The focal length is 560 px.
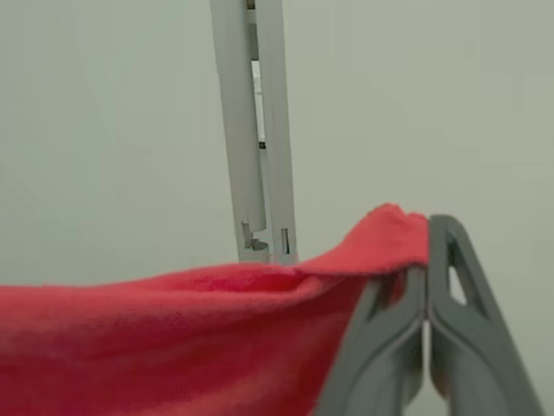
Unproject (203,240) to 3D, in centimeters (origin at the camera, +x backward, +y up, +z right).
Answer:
(-77.3, -4.2, -9.0)

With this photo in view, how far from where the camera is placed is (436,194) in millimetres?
655

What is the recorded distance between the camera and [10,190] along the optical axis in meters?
0.825

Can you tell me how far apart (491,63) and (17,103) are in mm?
582

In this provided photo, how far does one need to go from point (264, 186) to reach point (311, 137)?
0.090 m

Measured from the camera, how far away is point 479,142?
0.620 meters

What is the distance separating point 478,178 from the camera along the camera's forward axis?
634mm

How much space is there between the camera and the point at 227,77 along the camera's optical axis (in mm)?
690

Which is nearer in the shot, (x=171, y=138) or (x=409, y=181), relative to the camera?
(x=409, y=181)

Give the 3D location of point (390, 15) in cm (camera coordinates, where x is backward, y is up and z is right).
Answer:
(-60.4, 21.2, 12.3)

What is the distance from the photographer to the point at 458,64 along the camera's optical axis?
1.964ft

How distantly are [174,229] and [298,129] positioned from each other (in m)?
0.220

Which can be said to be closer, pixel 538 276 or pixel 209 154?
pixel 538 276

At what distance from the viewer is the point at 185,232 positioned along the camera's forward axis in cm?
77.7

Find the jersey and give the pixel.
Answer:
(21, 399)

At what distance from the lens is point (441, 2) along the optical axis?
583 millimetres

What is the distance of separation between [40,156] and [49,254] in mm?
138
